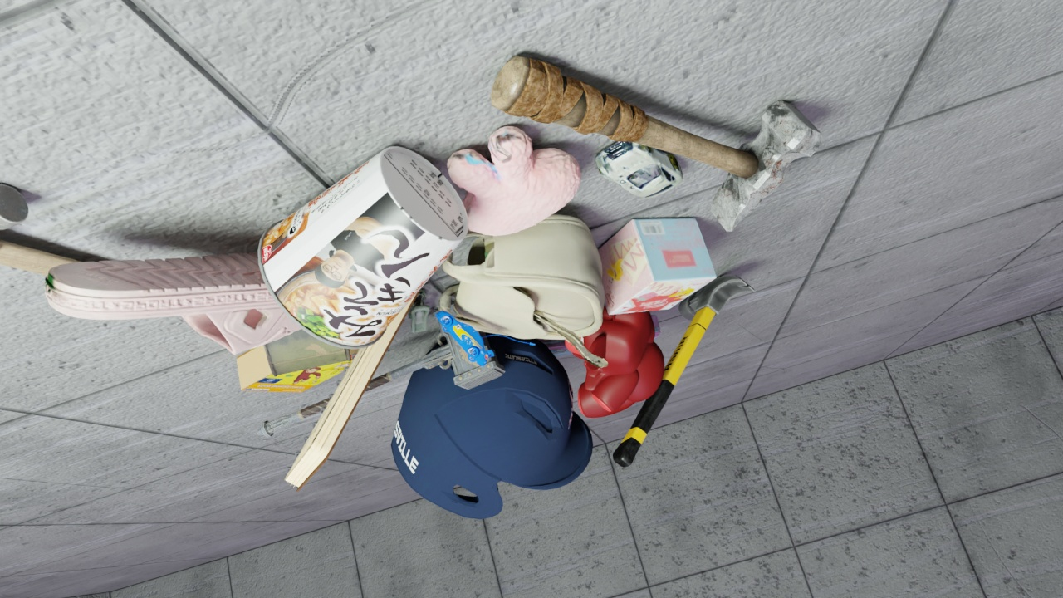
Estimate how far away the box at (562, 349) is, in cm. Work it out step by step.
Edge pixels: (547, 346), (660, 323)
Real size parallel to the image plane ≈ 17.3 cm
Size in the image = √((660 - 547)² + (346 - 323)²) = 115 px
Focal length ≈ 760 px
Depth = focal length × real size / size in the image = 760 × 17.3 / 115 = 114.3 cm
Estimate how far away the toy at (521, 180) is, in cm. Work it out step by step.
Edge pixels: (467, 223), (578, 163)
Real size parallel to the image plane ≈ 10.2 cm
Size in the image = √((578 - 467)² + (223 - 163)²) = 126 px
Depth = focal length × real size / size in the image = 760 × 10.2 / 126 = 61.5 cm
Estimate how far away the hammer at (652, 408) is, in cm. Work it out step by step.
Edge pixels: (739, 278), (613, 459)
Real size parallel to the image plane ≈ 30.3 cm
Size in the image = √((739 - 613)² + (459 - 278)²) = 221 px
Depth = focal length × real size / size in the image = 760 × 30.3 / 221 = 104.2 cm
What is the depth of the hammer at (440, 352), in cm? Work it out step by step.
Edge pixels: (261, 428), (503, 372)
Real size parallel to the image plane ≈ 30.5 cm
Size in the image = √((503 - 261)² + (428 - 372)²) = 248 px
Depth = focal length × real size / size in the image = 760 × 30.5 / 248 = 93.5 cm
